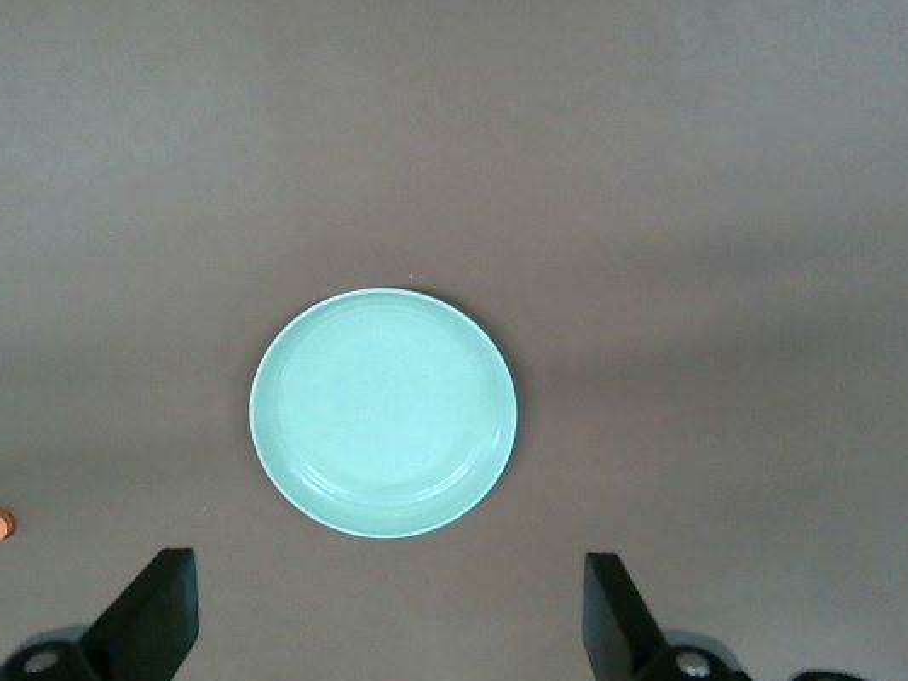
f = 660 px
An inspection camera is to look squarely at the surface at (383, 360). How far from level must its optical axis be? 89 degrees
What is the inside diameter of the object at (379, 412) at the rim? 18.6 cm
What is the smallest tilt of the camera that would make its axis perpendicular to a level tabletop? 15 degrees
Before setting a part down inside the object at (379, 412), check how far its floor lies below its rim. 1.7 cm
